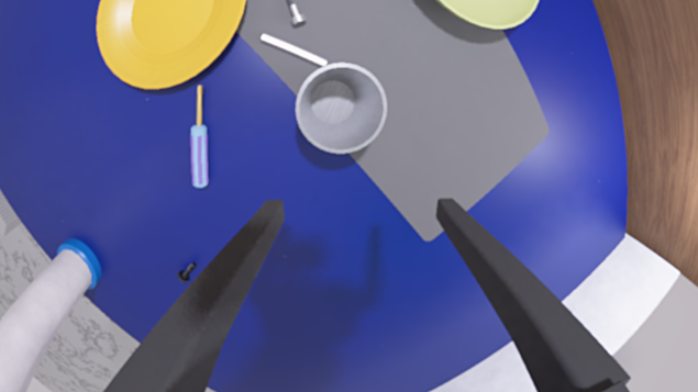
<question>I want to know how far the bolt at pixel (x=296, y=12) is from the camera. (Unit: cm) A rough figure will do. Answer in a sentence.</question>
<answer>Along the camera's viewing axis, the bolt at pixel (x=296, y=12) is 25 cm out.</answer>
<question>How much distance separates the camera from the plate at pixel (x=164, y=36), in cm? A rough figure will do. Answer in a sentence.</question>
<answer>The plate at pixel (x=164, y=36) appears at a camera distance of 24 cm.</answer>
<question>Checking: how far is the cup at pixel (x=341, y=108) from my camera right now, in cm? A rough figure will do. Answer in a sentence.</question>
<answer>In this image, the depth of the cup at pixel (x=341, y=108) is roughly 31 cm.</answer>
